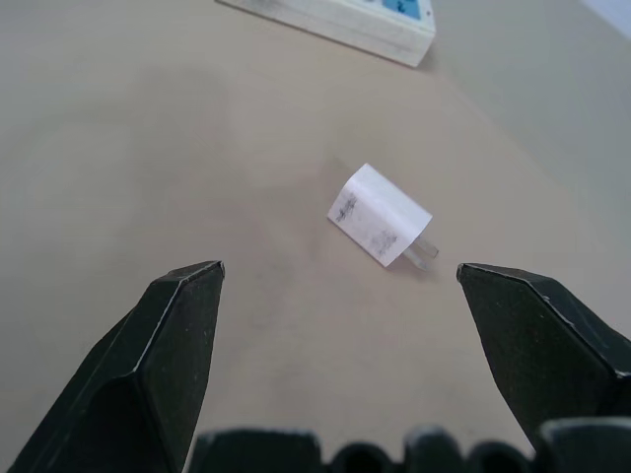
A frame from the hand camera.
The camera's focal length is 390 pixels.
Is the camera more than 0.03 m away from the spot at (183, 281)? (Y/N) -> Y
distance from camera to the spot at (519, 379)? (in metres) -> 0.077 m
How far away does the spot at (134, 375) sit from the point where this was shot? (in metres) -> 0.057 m
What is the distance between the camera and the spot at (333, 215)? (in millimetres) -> 221 mm
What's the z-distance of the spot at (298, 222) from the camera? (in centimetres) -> 22.3 cm
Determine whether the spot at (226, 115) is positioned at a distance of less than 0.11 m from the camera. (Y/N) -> N
